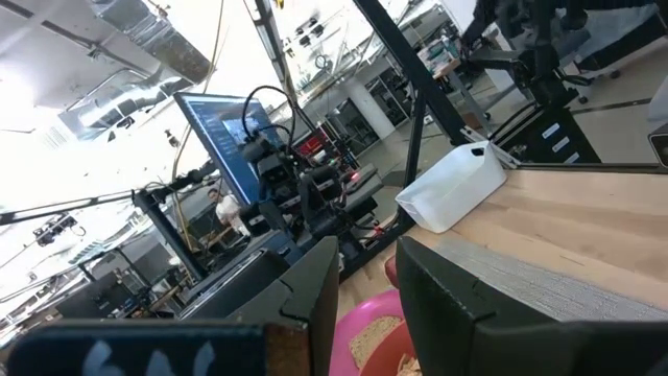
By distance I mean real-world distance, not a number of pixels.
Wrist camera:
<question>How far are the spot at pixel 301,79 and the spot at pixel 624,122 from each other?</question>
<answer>around 363 centimetres</answer>
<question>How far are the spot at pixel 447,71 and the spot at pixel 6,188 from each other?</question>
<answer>around 480 centimetres</answer>
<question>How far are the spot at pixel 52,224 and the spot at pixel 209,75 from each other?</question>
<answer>around 257 centimetres</answer>
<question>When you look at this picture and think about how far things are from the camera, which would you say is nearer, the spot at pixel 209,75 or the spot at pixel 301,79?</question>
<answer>the spot at pixel 209,75</answer>
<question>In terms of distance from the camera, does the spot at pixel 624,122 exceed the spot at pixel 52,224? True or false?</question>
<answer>false</answer>
